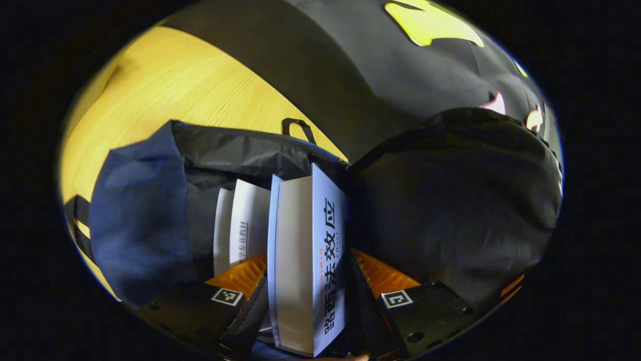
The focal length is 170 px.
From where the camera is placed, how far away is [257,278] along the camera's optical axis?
0.09m

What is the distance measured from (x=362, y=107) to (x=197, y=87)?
0.34m

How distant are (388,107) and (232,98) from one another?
0.33 meters

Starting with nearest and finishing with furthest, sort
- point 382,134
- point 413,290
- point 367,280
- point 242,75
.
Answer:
1. point 413,290
2. point 367,280
3. point 242,75
4. point 382,134

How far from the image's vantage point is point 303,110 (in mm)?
370

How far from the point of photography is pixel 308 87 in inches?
12.09

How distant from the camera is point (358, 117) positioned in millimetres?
372

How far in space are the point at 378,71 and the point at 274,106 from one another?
0.758ft

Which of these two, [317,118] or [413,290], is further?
[317,118]

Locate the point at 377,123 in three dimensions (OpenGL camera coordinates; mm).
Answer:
(142, 163, -381)

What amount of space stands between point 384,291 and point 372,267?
0.115 feet

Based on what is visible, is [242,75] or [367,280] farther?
[242,75]

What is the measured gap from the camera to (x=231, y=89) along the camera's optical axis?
212 millimetres

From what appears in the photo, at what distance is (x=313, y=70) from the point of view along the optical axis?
0.27 metres

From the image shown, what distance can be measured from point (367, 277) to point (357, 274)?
1.2 cm

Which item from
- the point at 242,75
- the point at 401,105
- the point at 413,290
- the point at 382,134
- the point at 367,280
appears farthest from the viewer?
the point at 382,134

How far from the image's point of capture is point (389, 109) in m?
0.34

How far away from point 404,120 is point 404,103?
56 mm

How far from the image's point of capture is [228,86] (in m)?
0.21

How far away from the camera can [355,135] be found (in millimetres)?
428

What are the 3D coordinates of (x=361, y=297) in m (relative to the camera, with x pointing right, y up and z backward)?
(0.027, -0.086, -0.081)

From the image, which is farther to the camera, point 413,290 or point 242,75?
point 242,75

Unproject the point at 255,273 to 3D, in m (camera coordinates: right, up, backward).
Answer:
(-0.046, -0.074, -0.094)
